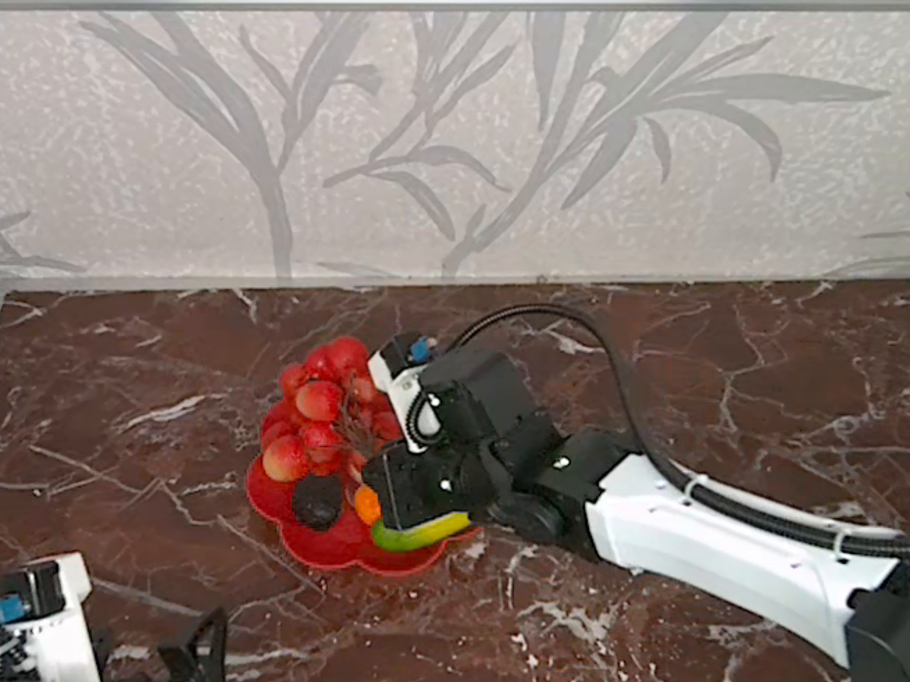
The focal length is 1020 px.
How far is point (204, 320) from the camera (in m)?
1.209
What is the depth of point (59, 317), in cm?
121.0
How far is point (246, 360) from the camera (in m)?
1.174
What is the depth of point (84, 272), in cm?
126.5
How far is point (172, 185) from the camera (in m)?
1.173
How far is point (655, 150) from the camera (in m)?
1.146
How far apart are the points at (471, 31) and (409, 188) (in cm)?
20.8
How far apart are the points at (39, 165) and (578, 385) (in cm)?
65.0
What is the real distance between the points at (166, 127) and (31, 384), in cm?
32.3
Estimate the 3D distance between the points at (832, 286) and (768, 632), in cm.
49.1
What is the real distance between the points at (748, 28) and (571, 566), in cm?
56.7
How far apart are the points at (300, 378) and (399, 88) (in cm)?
34.5
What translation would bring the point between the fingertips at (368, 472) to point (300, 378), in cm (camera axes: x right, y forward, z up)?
-6.5, 5.0, 8.2
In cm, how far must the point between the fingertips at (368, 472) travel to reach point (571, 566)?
24.3
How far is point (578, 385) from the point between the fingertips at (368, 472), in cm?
35.3
